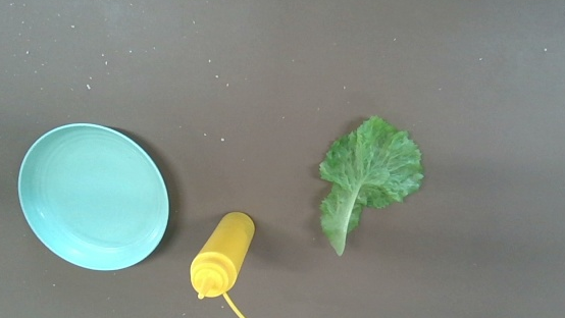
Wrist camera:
- the mint-green plate at 92,191 real width: 197 mm
- greater camera distance (the green lettuce leaf at 372,165, the yellow squeeze bottle at 216,265): the green lettuce leaf
